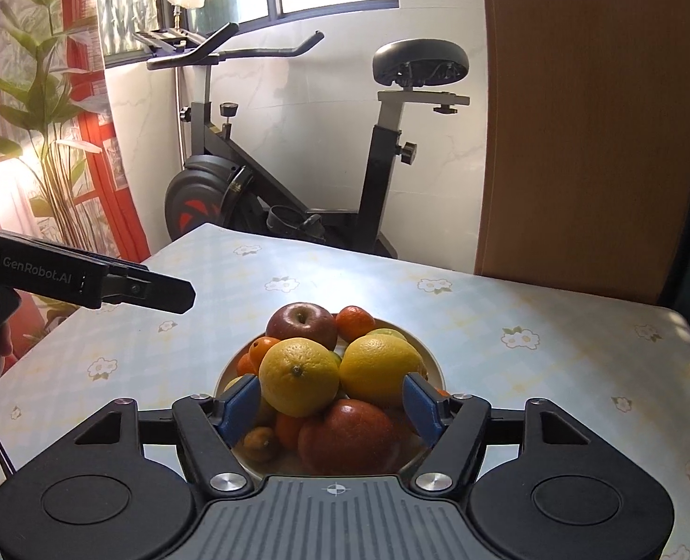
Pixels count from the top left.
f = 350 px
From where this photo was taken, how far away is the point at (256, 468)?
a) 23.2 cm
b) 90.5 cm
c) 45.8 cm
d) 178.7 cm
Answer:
a) 23.2 cm
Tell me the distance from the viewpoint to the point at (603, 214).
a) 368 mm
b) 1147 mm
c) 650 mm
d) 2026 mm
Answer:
a) 368 mm
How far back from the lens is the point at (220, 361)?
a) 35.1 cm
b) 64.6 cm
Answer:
a) 35.1 cm
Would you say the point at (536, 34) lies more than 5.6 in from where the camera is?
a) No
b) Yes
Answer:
b) Yes
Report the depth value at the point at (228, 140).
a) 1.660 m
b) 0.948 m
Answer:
b) 0.948 m
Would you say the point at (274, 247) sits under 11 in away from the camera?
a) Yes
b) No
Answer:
b) No
